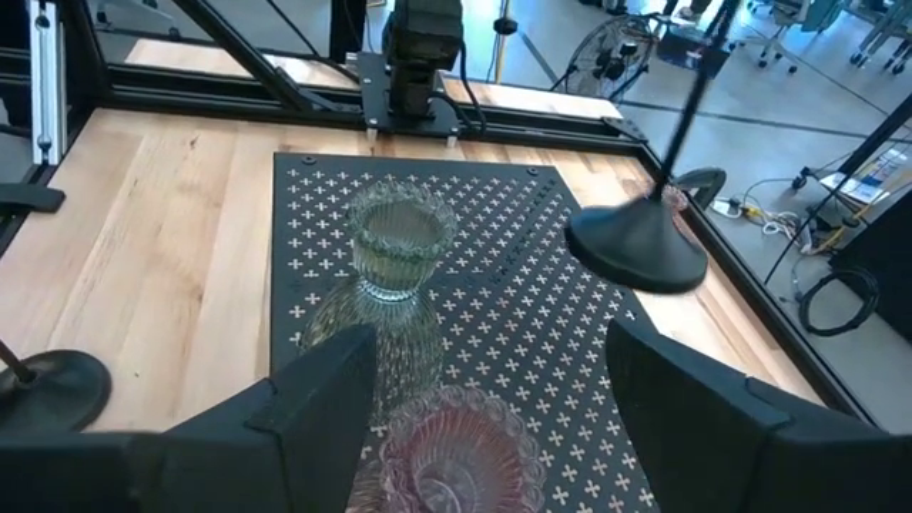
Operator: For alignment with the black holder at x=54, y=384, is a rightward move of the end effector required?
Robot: no
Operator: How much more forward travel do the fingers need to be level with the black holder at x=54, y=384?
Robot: 15.0 centimeters
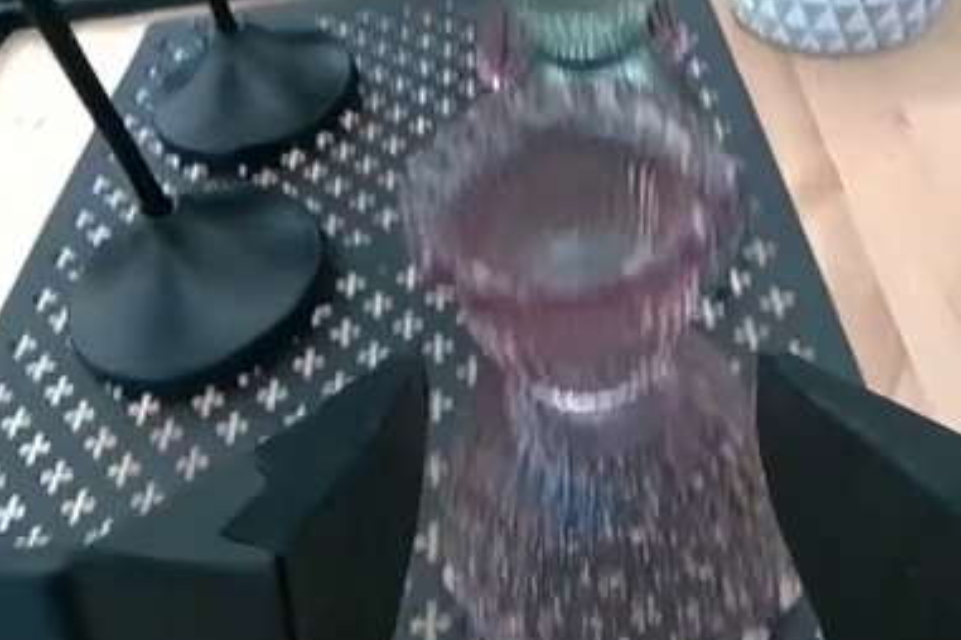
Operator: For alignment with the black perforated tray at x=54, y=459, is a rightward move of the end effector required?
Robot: no
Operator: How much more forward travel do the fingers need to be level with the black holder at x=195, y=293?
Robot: 8.9 centimeters
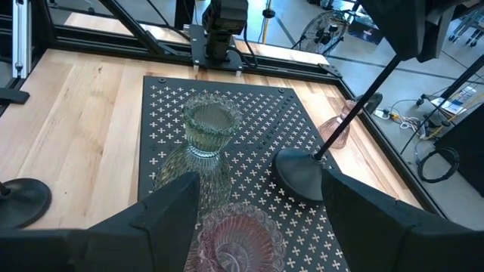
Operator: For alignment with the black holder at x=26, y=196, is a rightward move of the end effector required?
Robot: no
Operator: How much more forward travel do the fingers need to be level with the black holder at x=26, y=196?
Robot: 15.0 centimeters
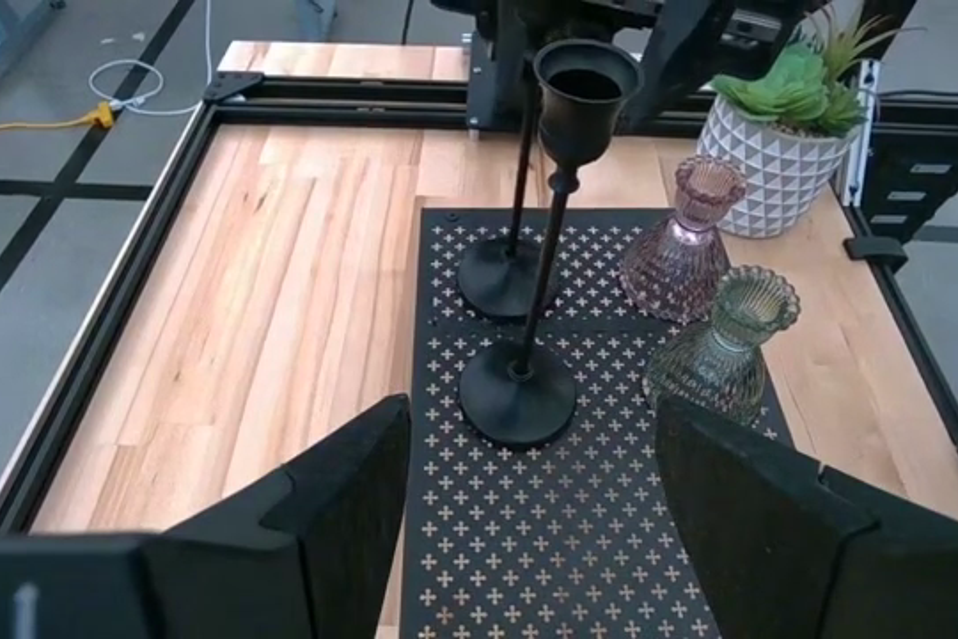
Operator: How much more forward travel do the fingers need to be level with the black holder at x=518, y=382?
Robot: 20.1 centimeters
